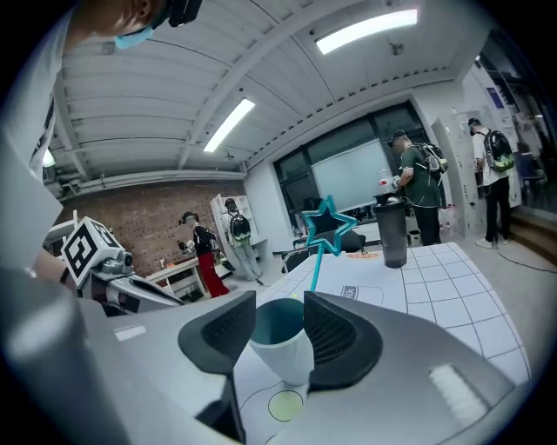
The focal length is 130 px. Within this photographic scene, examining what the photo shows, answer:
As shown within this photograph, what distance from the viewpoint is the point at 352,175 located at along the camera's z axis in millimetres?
2574

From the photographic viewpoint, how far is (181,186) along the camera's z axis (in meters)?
2.668

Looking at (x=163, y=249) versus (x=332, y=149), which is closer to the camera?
(x=163, y=249)

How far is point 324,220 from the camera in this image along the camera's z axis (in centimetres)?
177.1

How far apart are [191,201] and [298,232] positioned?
113.10 inches

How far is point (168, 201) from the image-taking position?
7.924 feet

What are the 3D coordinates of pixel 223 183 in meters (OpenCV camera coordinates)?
(-1.605, -1.250, 3.540)

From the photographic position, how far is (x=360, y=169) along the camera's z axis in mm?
2447

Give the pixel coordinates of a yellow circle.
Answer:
(285, 405)

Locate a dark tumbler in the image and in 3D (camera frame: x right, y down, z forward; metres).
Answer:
(393, 232), at (0.316, 0.016, 0.291)

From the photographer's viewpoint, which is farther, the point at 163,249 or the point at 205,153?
the point at 205,153

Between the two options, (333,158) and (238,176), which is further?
(238,176)

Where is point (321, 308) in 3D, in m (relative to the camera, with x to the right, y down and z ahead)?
(0.030, 0.057, 0.080)

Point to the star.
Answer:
[326,222]

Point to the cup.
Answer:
(283, 341)

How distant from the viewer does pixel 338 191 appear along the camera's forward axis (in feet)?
9.344

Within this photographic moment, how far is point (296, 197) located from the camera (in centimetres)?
351.3

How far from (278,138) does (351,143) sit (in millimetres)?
1756

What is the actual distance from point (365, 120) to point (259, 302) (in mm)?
3676

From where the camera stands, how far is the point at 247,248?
246.6cm

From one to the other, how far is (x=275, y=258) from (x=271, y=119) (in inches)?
134.86
